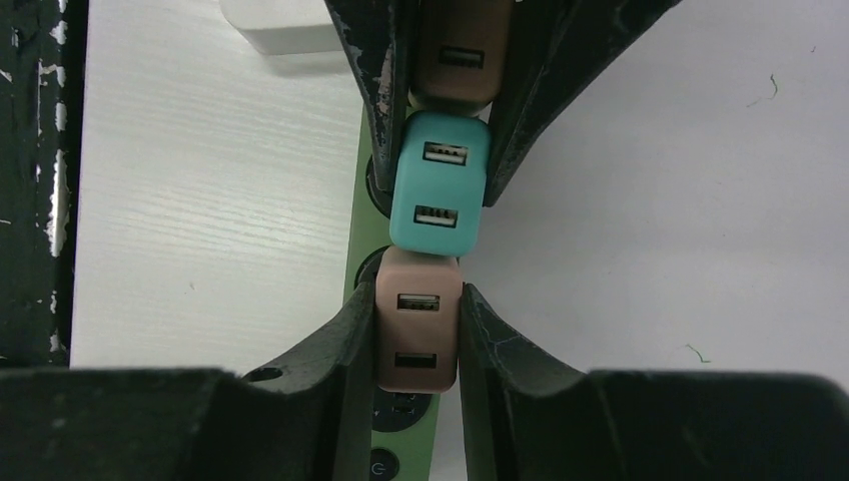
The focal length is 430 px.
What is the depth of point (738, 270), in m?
0.22
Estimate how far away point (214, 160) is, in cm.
19.2
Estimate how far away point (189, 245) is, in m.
0.20
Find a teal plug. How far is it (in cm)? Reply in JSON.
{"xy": [441, 180], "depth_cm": 11.9}
